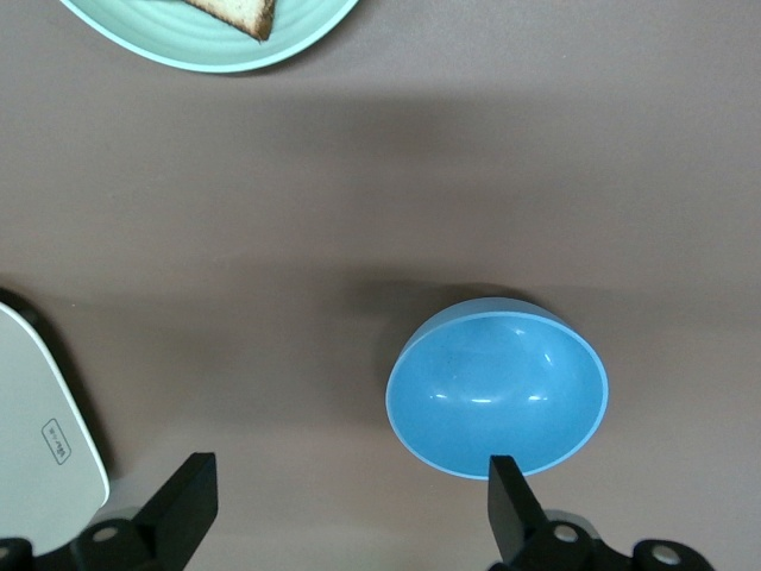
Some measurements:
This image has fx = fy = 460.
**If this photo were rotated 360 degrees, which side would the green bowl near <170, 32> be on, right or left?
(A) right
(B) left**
B

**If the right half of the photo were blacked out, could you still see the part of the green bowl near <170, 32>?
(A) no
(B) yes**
B

